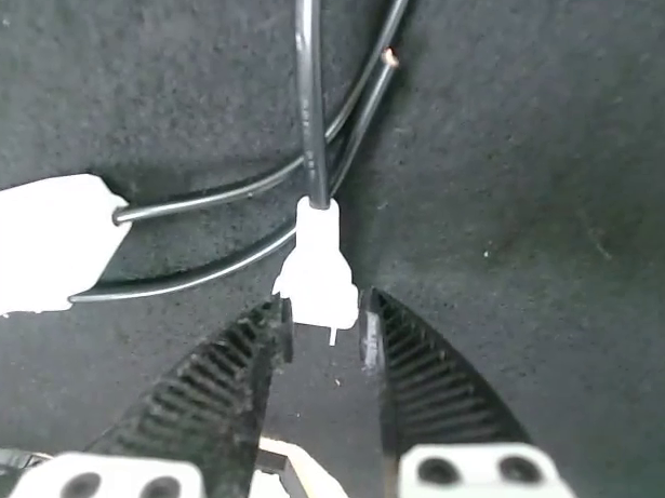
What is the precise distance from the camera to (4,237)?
4.94 inches

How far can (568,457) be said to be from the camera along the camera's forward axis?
17.5cm

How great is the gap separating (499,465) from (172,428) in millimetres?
55

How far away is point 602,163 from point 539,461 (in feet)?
0.229

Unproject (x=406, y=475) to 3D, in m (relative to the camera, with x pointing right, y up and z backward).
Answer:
(0.011, -0.035, -0.076)

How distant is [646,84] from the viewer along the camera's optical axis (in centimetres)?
10.2

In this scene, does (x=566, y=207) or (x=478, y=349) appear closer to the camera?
(x=566, y=207)

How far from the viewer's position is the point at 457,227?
0.126 m

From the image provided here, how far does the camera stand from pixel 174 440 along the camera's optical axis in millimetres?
84

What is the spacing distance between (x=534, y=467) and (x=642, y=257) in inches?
2.93

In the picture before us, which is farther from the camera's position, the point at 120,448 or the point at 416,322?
the point at 416,322

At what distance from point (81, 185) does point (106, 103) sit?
0.024 meters

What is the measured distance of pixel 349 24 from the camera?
101mm

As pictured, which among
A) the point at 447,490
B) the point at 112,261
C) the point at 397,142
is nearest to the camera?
the point at 447,490

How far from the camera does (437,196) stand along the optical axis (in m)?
0.121

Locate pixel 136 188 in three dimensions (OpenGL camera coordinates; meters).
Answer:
(-0.051, 0.016, -0.128)

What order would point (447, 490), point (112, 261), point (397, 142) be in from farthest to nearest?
point (112, 261)
point (397, 142)
point (447, 490)

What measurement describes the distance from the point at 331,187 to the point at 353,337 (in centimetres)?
5.4

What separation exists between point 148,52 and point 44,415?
158mm

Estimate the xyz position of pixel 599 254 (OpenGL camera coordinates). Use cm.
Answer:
(6.8, -0.1, -12.6)

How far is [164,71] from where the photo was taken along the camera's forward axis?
0.361 feet

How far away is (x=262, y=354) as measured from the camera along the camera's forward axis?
0.108 m

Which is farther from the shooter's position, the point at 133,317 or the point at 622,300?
the point at 133,317
